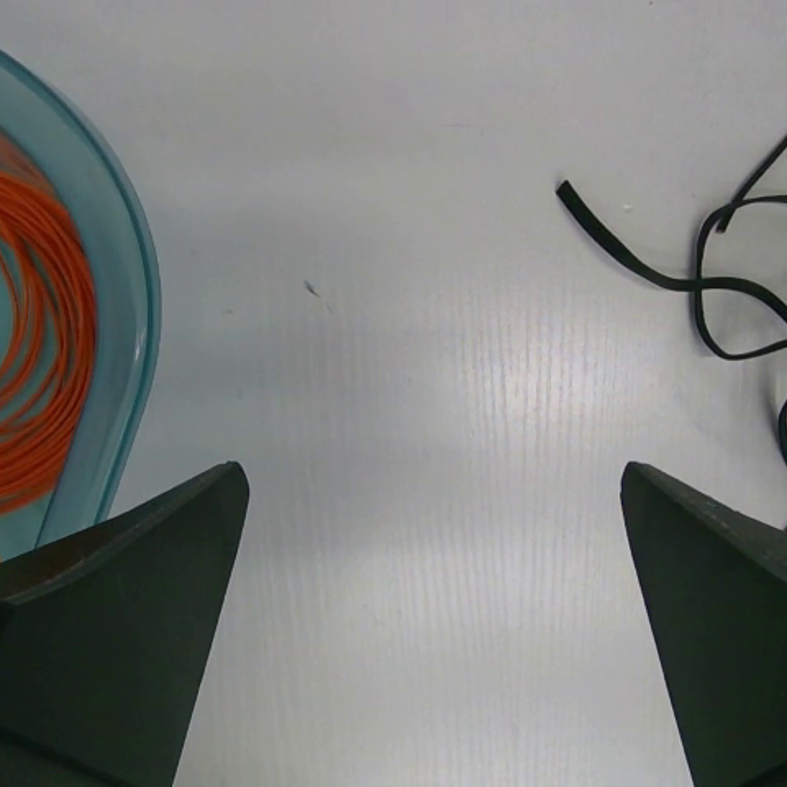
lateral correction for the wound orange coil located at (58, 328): left by 142 millimetres
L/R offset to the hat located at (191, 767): can't see any hat
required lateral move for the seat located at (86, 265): seat not visible
